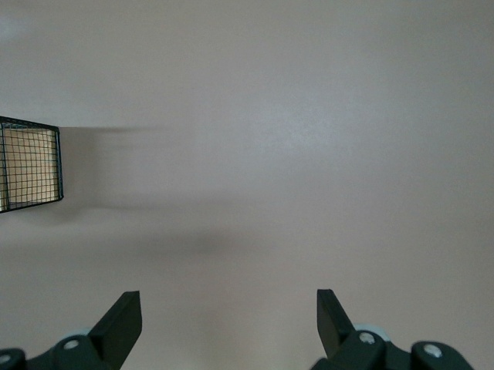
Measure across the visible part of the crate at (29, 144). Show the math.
True size ~ 15.8 cm
Opposite edges: (31, 122), (31, 206)
Size in the image = 206 - 122 = 84 px
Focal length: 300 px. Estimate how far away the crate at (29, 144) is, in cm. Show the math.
Distance = focal length * true size / size in the image = 300 * 15.8 / 84 = 56.4 cm
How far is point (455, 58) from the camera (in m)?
0.61
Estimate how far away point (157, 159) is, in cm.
63.6
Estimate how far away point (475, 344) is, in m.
0.67
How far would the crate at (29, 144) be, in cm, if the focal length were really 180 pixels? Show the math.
Distance = focal length * true size / size in the image = 180 * 15.8 / 84 = 33.9 cm
